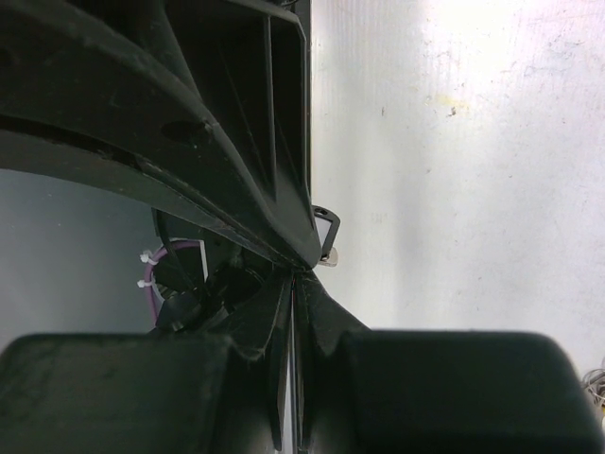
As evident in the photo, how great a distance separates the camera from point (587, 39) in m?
0.236

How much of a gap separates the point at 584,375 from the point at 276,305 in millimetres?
351

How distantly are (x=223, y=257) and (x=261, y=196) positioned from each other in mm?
267

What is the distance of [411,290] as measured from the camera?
32.9 cm

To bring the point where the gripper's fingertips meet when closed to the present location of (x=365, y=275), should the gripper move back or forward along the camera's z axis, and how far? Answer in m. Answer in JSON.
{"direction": "forward", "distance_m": 0.186}

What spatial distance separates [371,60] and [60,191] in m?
0.339

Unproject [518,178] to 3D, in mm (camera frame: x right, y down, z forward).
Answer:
(162, -35, 275)

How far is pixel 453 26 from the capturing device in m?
0.251

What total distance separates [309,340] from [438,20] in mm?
257

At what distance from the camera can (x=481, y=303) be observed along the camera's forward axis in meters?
0.317

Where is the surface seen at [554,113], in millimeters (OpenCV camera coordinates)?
(176, -78, 255)

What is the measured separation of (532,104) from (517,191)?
0.063 m

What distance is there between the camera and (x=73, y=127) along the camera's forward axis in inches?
2.26

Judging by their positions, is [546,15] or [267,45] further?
[546,15]

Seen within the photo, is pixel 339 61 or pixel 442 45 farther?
pixel 339 61

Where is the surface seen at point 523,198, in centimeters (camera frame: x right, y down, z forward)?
(16.8, -2.1, 27.9)

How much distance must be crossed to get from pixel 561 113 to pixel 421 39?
0.109 metres

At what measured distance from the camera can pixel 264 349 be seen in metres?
0.064

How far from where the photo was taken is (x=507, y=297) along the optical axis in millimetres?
310

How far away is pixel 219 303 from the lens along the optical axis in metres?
0.274

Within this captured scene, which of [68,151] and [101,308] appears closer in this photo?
[68,151]

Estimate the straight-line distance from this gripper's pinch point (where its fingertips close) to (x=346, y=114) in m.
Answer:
0.179

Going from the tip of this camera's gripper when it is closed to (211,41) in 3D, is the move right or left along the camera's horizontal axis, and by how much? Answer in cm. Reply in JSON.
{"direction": "left", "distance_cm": 1.9}

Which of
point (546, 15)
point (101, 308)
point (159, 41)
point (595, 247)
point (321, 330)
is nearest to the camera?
point (159, 41)

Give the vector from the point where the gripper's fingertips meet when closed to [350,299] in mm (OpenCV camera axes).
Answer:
(49, 50, 198)

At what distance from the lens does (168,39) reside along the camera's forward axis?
60 mm

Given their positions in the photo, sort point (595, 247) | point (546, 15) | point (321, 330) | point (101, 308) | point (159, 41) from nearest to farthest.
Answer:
1. point (159, 41)
2. point (321, 330)
3. point (546, 15)
4. point (595, 247)
5. point (101, 308)
